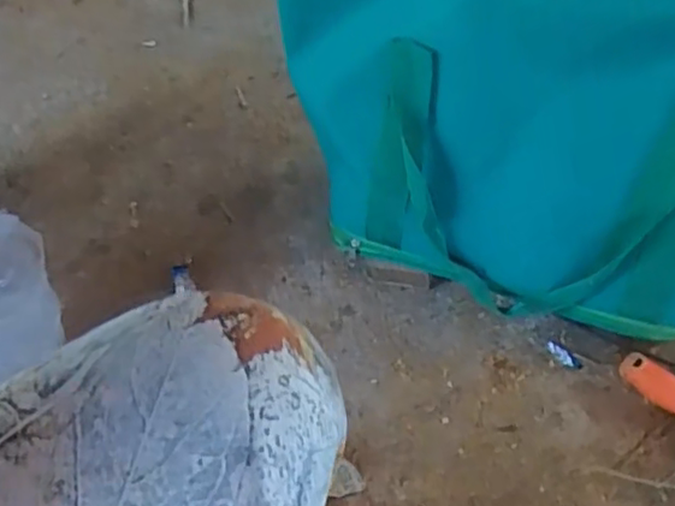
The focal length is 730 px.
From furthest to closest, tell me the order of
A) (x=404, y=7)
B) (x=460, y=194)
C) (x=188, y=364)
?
(x=460, y=194) → (x=404, y=7) → (x=188, y=364)

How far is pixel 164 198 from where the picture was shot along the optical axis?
86.8cm

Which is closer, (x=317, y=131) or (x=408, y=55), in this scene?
(x=408, y=55)

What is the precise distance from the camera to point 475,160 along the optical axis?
0.670m

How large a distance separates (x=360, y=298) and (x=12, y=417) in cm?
48.4

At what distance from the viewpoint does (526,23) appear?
609 millimetres

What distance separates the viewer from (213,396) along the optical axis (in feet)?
0.905

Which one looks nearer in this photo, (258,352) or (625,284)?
(258,352)

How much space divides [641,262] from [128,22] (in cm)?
82.7

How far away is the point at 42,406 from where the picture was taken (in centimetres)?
29.3

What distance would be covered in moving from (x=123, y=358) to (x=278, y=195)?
0.570 metres

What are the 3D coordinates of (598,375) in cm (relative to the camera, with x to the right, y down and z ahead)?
(25.1, 11.8, 67.6)

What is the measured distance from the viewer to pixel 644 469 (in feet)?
2.018

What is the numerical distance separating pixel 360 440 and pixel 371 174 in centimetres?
25.2

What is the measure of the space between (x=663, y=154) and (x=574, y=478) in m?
0.290

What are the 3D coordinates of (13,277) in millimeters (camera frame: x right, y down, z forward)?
(-305, 24, 707)

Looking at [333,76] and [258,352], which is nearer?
[258,352]

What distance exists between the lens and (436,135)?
66.8 cm

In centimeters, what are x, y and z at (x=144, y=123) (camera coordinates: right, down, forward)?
(-24.1, -16.2, 94.5)

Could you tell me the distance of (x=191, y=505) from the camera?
0.274 m

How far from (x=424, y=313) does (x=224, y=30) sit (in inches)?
21.94

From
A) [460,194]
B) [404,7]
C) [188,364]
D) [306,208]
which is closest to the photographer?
[188,364]

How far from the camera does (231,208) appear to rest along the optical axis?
85.1cm
